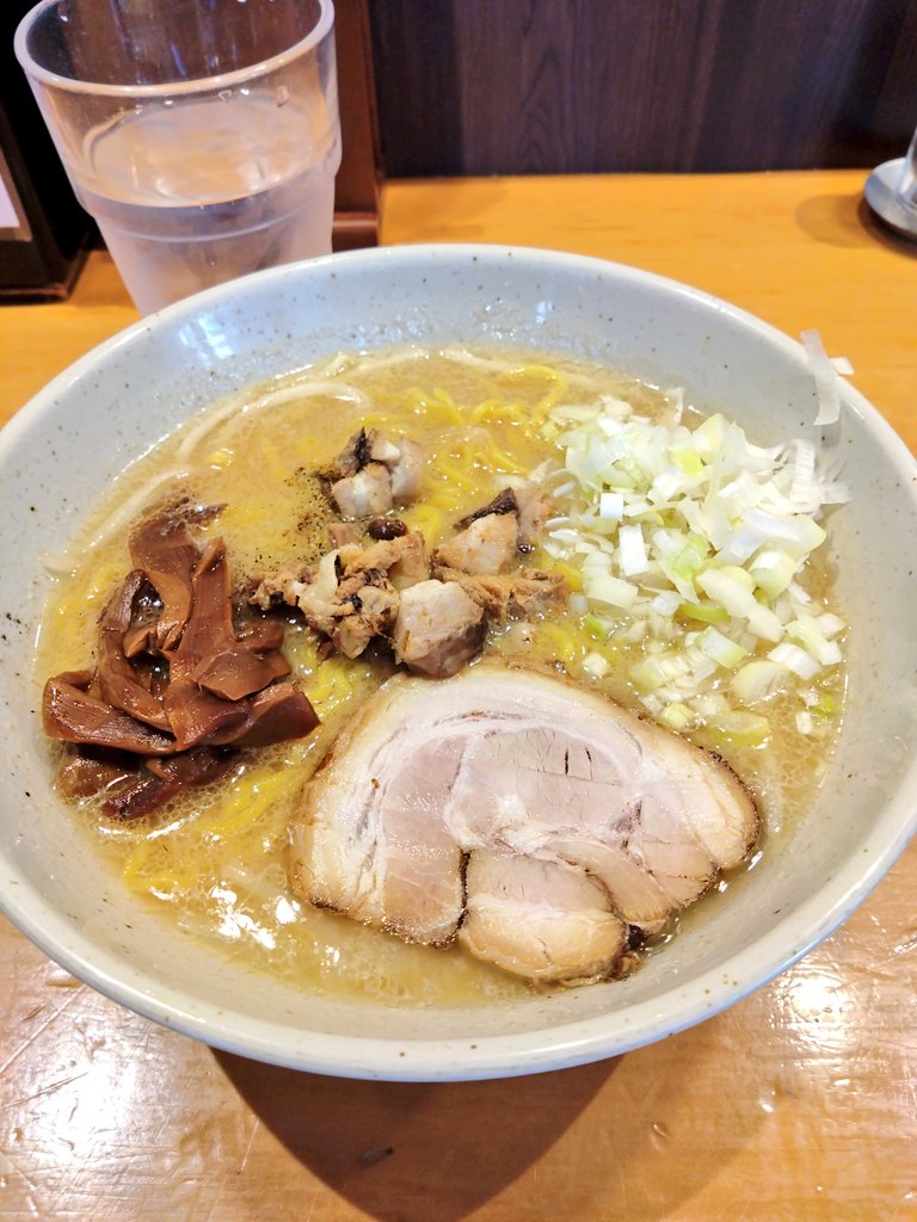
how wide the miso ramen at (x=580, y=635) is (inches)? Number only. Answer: 6.7
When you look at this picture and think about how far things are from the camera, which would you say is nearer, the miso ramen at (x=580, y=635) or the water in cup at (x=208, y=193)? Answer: miso ramen
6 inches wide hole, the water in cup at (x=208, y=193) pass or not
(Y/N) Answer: Y
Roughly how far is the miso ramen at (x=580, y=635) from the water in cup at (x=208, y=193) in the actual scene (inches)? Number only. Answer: 6.1
